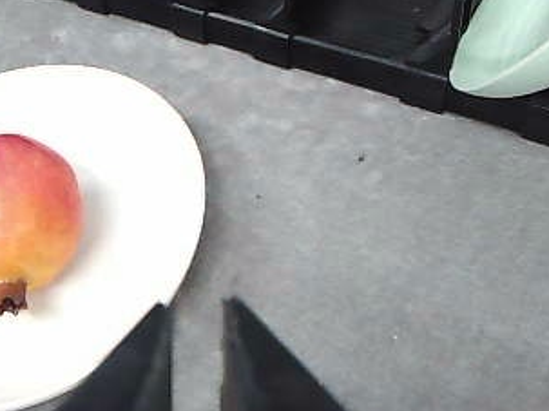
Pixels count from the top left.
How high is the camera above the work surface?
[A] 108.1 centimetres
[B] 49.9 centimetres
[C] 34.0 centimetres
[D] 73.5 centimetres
[C] 34.0 centimetres
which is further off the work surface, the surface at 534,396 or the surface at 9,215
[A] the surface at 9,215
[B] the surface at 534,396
[A] the surface at 9,215
